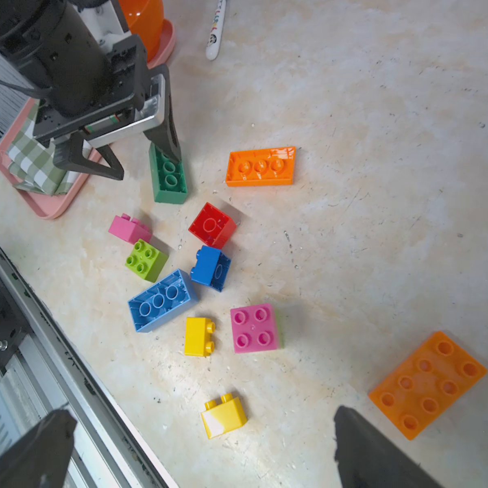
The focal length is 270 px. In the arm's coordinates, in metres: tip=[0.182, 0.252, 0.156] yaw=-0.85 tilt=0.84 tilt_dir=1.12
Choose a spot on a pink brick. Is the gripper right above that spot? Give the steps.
Pink brick: pixel (254, 324)
Spot straight below the gripper: (277, 377)
Error right in the picture ≈ -0.007 m
Error up in the picture ≈ 0.037 m
Picture right, in the arm's axes = (cos(yaw), sin(yaw)) = (cos(-0.85), sin(-0.85)) = (0.660, -0.751)
Picture up, in the arm's axes = (-sin(yaw), cos(yaw)) = (0.751, 0.660)
Move = error right × picture right + error up × picture up = -0.007 × (0.660, -0.751) + 0.037 × (0.751, 0.660) = (0.023, 0.030) m
New position = tip + move = (0.182, 0.252) + (0.023, 0.030) = (0.205, 0.282) m
Distance to move = √(0.023² + 0.030²) = 0.038 m
Lined up (within 0.02 m)? 0.038 ≥ 0.02, so no
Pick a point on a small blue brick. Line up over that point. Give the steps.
Small blue brick: pixel (170, 297)
Spot straight below the gripper: (277, 377)
Error right in the picture ≈ -0.091 m
Error up in the picture ≈ 0.063 m
Picture right, in the arm's axes = (cos(yaw), sin(yaw)) = (cos(-0.85), sin(-0.85)) = (0.660, -0.751)
Picture up, in the arm's axes = (-sin(yaw), cos(yaw)) = (0.751, 0.660)
Move = error right × picture right + error up × picture up = -0.091 × (0.660, -0.751) + 0.063 × (0.751, 0.660) = (-0.013, 0.110) m
New position = tip + move = (0.182, 0.252) + (-0.013, 0.110) = (0.169, 0.362) m
Distance to move = √((-0.013)² + 0.110²) = 0.111 m
Already lined up (within 0.02 m)? 0.111 ≥ 0.02, so no
